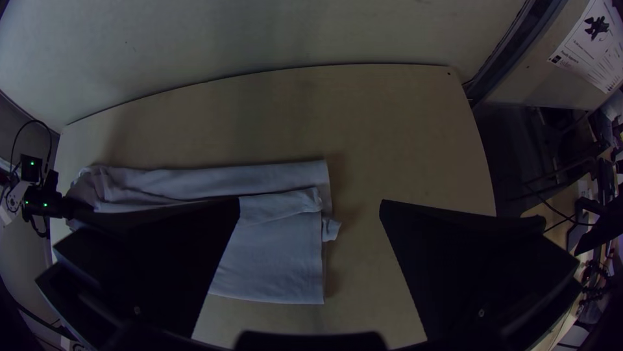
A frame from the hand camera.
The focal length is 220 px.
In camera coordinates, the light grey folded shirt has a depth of 11.0 in.
